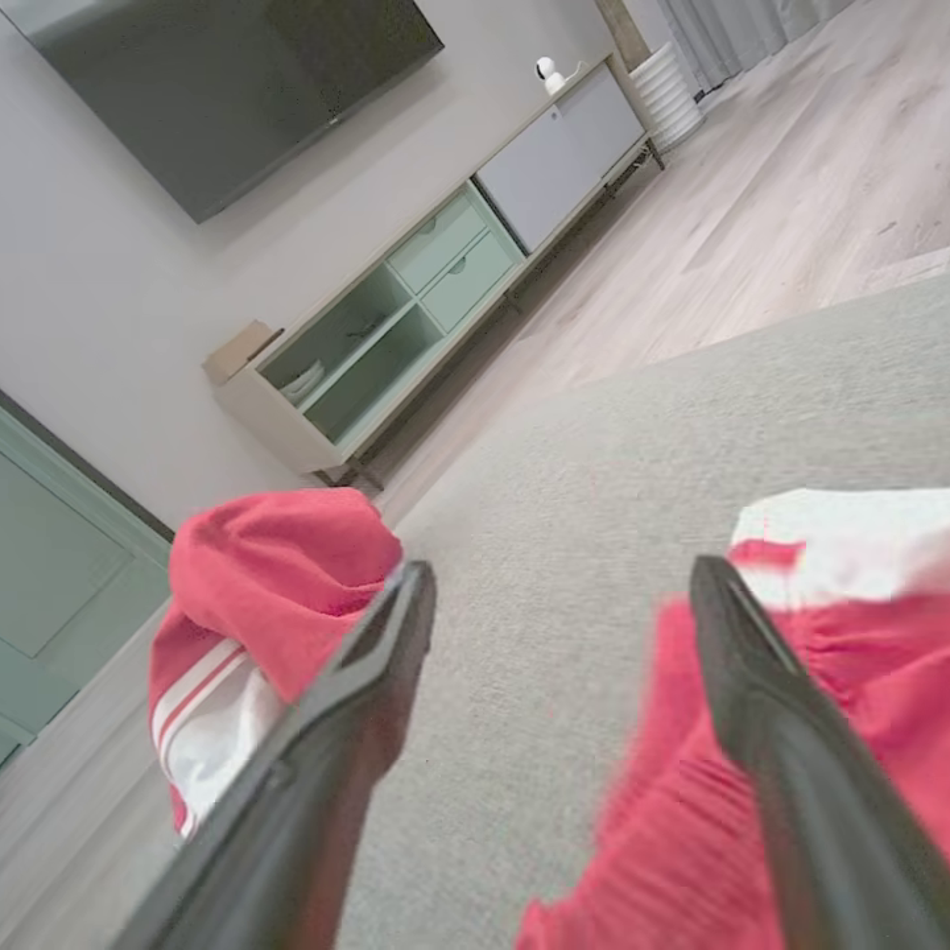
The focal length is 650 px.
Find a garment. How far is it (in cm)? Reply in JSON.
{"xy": [285, 556], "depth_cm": 35.9}
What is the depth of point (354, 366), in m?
2.060
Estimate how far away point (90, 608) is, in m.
2.574
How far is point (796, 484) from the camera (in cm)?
22.7
